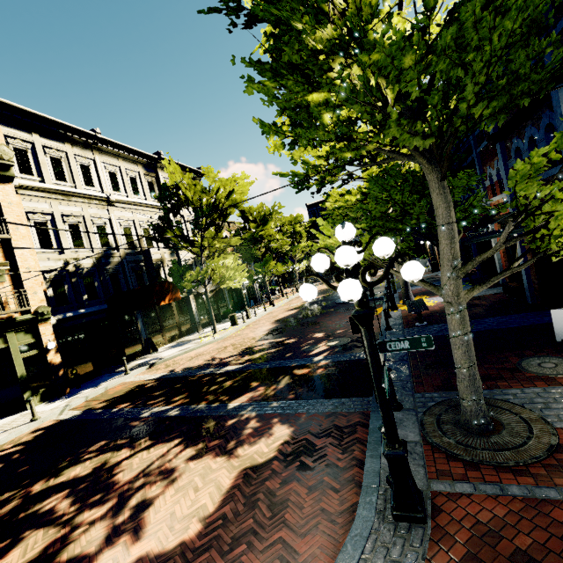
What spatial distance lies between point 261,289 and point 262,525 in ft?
111

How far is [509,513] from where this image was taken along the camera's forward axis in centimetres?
326

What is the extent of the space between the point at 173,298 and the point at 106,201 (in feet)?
25.9

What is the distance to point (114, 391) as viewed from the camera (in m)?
12.3

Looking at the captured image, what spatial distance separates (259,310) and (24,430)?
61.2ft

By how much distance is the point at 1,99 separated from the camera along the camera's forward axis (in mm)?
13141

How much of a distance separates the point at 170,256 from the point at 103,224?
534 centimetres

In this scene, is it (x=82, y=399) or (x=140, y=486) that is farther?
(x=82, y=399)

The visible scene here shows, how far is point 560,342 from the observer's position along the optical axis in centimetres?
692

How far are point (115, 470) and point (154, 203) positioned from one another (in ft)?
62.3

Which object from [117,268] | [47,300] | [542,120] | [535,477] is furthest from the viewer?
[117,268]

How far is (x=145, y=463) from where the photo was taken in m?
6.23

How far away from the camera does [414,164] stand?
13.4 m

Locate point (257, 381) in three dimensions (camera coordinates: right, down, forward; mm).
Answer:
(-812, 3350, 9445)

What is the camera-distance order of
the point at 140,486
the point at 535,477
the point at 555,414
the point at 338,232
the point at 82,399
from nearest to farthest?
the point at 338,232 → the point at 535,477 → the point at 555,414 → the point at 140,486 → the point at 82,399

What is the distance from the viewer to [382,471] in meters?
4.27

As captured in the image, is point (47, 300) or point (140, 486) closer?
point (140, 486)

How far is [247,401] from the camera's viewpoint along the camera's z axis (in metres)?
8.09

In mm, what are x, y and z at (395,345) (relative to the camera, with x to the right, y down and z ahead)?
(1365, 764, 3373)

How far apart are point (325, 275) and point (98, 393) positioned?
46459 mm

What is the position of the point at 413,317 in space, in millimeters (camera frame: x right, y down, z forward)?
(5694, 1542, 12188)

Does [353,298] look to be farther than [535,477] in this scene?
No

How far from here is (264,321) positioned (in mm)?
20797
